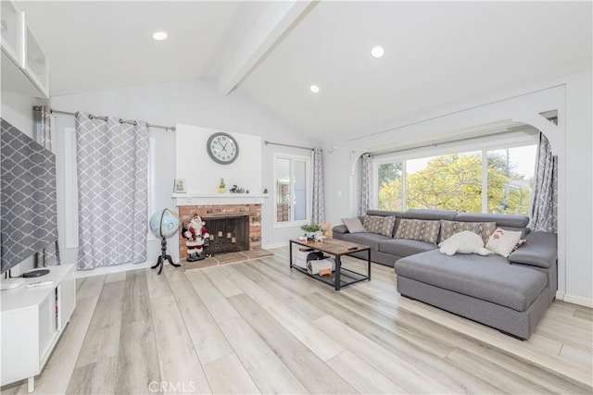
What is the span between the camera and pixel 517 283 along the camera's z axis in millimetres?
2051

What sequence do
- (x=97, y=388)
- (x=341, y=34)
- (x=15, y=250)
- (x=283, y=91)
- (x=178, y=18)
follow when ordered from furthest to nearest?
(x=283, y=91) > (x=341, y=34) > (x=178, y=18) > (x=15, y=250) > (x=97, y=388)

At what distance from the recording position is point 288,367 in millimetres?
1688

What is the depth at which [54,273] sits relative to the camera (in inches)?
81.4

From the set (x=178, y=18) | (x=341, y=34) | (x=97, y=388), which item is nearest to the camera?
(x=97, y=388)

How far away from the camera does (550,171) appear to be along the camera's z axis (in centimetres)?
312

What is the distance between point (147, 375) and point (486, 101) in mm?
4511

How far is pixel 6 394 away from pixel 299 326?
186cm

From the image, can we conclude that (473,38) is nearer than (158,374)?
No

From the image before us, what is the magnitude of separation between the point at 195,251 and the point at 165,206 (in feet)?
2.94

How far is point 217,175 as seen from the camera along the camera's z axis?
466 cm

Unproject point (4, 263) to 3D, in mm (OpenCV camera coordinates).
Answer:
(-1895, 426, 1637)

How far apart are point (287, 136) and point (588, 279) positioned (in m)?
4.93

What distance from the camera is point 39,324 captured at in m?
1.50

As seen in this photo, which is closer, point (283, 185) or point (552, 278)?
point (552, 278)

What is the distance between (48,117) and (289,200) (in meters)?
4.05

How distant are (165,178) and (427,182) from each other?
15.6 feet

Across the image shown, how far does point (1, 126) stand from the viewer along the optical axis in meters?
1.64

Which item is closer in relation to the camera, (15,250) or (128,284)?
(15,250)

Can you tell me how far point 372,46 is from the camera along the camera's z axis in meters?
3.04

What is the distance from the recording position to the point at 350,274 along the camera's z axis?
3529 millimetres

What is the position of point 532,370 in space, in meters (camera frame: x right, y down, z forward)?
(1.54, 1.13, 1.65)

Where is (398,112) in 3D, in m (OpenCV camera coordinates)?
(1.67, -1.39, 4.12)
